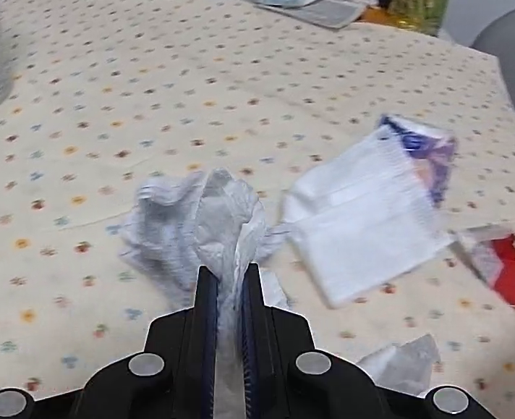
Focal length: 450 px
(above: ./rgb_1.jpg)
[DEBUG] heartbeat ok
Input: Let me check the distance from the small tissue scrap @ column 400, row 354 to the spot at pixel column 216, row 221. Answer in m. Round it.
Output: 0.10m
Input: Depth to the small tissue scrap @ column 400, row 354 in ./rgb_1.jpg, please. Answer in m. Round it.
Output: 0.17m
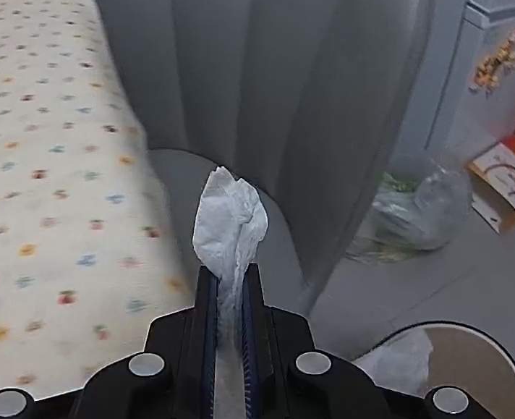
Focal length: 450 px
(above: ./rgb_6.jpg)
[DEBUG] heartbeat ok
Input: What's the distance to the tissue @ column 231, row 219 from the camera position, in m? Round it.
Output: 0.14m
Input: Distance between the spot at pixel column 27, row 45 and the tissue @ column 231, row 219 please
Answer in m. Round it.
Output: 0.31m
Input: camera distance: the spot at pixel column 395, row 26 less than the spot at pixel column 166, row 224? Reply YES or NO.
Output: NO
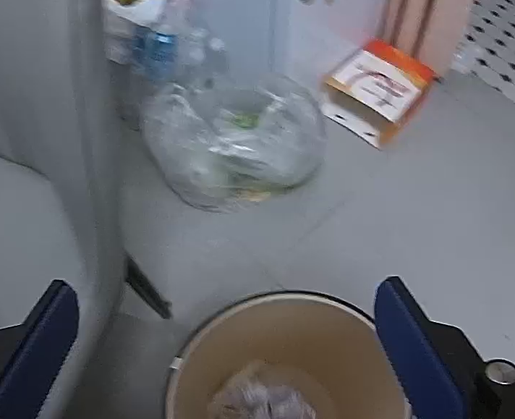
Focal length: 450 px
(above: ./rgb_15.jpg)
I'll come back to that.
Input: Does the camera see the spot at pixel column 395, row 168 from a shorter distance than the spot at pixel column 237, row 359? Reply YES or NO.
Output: NO
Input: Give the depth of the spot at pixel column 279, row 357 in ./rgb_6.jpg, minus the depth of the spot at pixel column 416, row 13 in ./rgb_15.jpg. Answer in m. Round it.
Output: -0.98m
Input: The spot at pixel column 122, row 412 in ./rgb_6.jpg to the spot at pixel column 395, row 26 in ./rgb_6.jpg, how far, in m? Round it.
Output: 0.36m
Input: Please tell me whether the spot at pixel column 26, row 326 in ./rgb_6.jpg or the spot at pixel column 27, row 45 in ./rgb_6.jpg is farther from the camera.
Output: The spot at pixel column 27, row 45 in ./rgb_6.jpg
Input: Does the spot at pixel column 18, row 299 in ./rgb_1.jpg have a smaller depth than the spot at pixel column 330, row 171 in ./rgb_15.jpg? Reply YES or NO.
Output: YES
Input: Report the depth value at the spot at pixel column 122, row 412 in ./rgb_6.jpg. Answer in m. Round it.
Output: 0.06m
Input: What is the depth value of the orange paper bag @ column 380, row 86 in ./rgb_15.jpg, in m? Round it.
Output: 1.07m
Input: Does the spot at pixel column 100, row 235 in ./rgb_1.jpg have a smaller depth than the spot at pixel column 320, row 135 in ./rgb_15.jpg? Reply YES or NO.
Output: YES
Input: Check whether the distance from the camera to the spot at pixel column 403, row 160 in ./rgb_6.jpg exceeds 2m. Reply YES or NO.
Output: NO
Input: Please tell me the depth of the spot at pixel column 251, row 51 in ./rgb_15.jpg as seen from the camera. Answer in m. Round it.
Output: 0.96m
